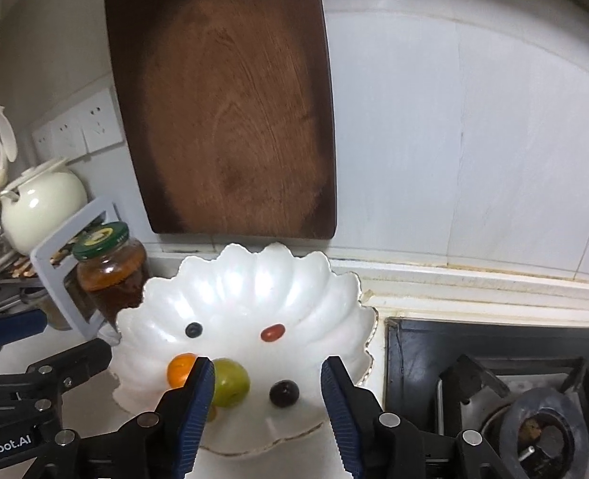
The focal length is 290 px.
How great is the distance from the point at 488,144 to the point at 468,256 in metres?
0.153

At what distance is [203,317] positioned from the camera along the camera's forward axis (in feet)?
1.172

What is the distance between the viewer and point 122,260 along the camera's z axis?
0.312m

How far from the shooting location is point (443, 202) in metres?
0.324

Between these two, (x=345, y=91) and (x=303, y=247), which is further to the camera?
(x=303, y=247)

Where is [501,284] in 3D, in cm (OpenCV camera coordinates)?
(29.5, 4.9, 33.7)

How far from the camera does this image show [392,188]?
13.11 inches

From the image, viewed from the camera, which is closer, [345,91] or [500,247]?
[345,91]

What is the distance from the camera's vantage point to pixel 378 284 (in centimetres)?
38.6

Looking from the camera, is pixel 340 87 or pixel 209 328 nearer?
pixel 340 87

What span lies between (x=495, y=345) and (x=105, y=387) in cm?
49.2

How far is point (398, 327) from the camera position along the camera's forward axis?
0.329m

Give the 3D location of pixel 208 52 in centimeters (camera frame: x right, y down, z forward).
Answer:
(-8.5, -20.8, 26.2)

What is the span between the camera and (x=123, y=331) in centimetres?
27.9

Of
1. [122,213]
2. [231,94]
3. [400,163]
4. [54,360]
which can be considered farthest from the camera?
[122,213]

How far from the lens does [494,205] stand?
1.000 feet

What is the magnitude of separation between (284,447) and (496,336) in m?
0.290

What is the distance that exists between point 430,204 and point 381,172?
0.073 meters

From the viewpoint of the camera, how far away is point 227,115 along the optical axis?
0.298m

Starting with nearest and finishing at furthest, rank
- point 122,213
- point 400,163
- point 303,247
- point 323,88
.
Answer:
point 323,88, point 400,163, point 303,247, point 122,213

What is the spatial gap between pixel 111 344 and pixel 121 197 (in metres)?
0.236

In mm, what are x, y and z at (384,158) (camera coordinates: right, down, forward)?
(103, -94, 317)

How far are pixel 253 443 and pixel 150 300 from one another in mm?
226
